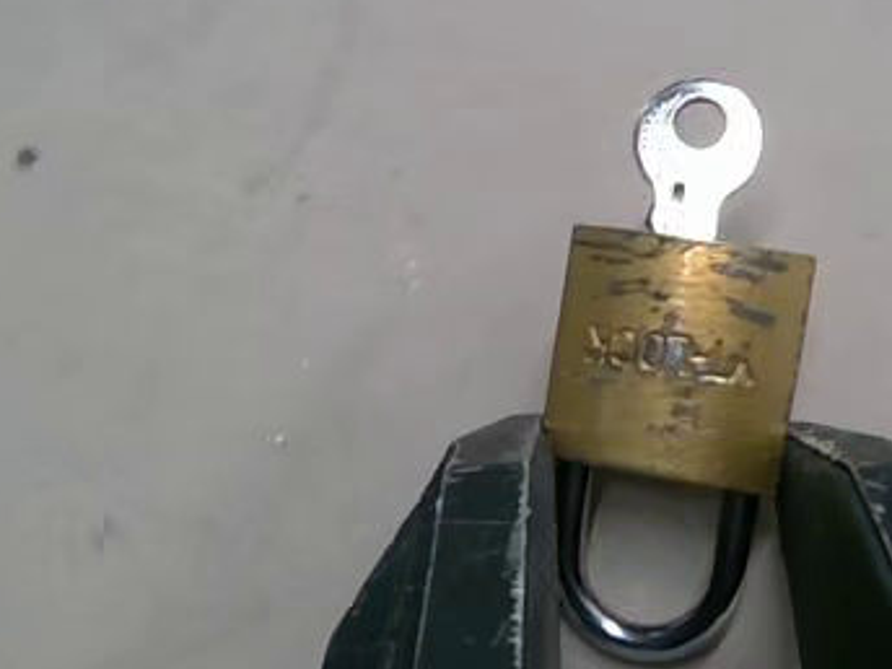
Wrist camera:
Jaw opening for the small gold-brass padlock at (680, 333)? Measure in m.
0.024 metres
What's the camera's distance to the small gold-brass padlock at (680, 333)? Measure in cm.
10.0 centimetres
